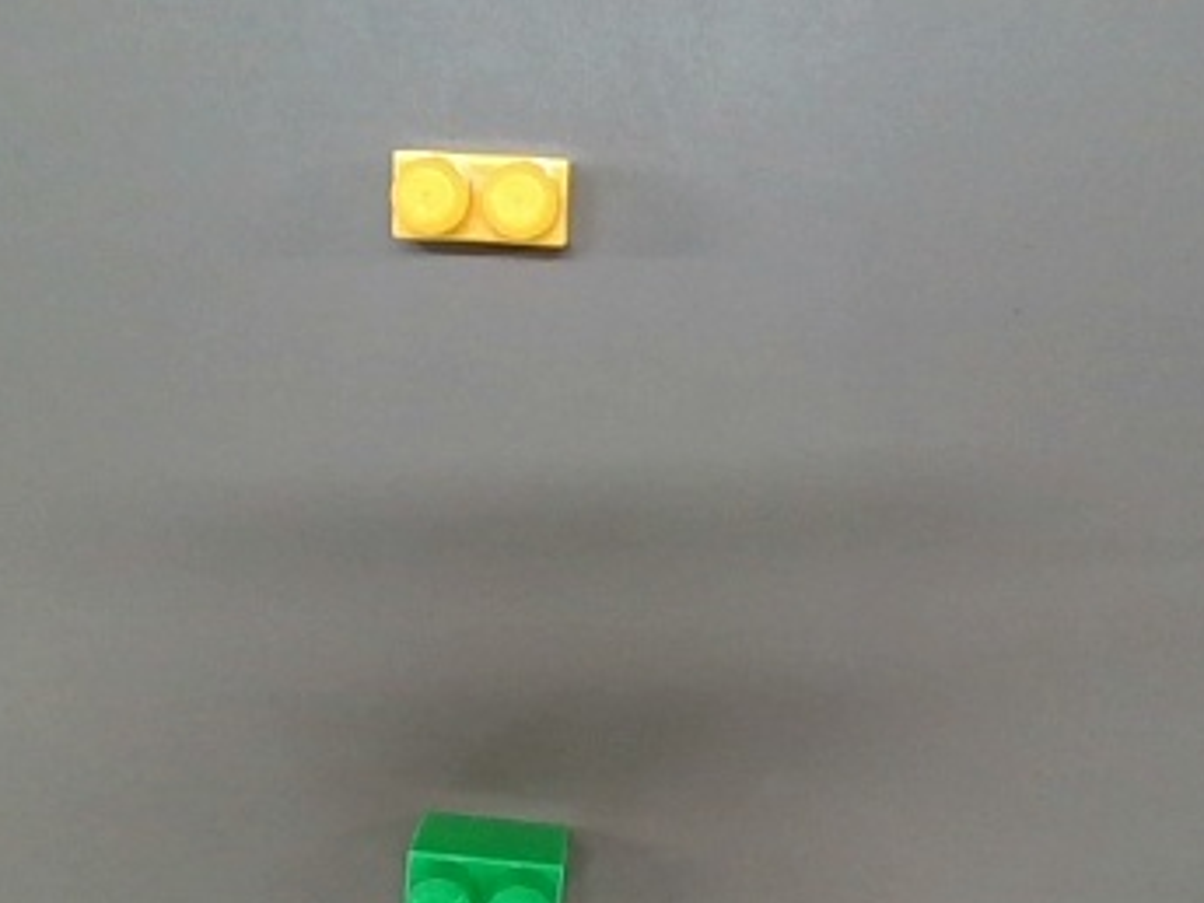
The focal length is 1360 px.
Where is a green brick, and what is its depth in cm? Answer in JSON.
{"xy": [477, 869], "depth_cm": 53.8}
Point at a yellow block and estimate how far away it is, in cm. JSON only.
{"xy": [453, 194], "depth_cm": 47.7}
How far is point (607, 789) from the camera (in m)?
0.575
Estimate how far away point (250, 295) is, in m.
0.526
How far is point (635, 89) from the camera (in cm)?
51.2
